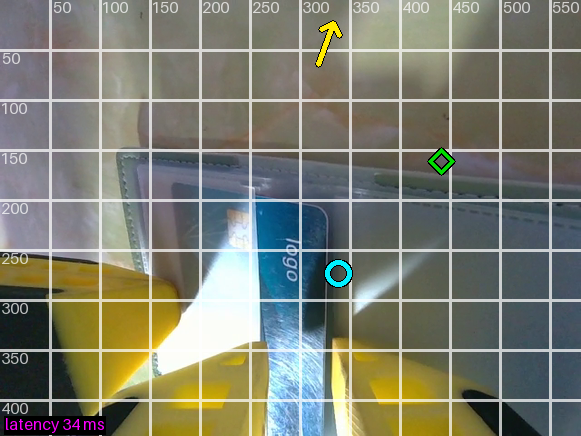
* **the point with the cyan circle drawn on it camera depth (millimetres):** 95
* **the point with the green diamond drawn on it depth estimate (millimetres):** 72
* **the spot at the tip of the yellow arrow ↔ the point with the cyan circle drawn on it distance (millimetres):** 61
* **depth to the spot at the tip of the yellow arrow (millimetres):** 77
